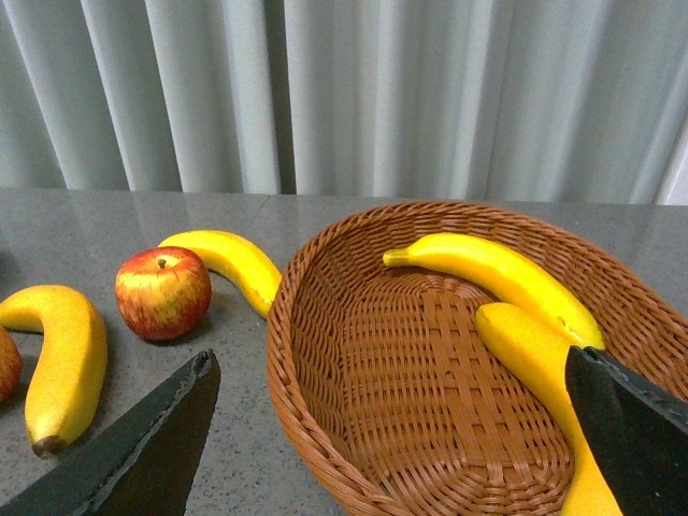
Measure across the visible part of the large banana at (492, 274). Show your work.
Real size ≈ 15.7 cm
Edges: (415, 243), (592, 315)
Size in pixels = √((592 - 415)² + (315 - 243)²) = 191 px
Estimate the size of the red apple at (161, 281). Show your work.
Real size ≈ 7.6 cm
Edges: (153, 248), (175, 336)
Size in pixels = √((175 - 153)² + (336 - 248)²) = 91 px
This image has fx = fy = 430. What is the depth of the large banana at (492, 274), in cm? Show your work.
Distance from the camera = focal length × real size / size in pixels = 430 × 15.7 / 191 = 35.3 cm
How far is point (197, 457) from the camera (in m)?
0.088
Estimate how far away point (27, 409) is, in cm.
25.2
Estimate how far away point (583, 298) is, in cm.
33.8
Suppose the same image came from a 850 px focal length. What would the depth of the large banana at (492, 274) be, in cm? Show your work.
Distance from the camera = focal length × real size / size in pixels = 850 × 15.7 / 191 = 69.9 cm
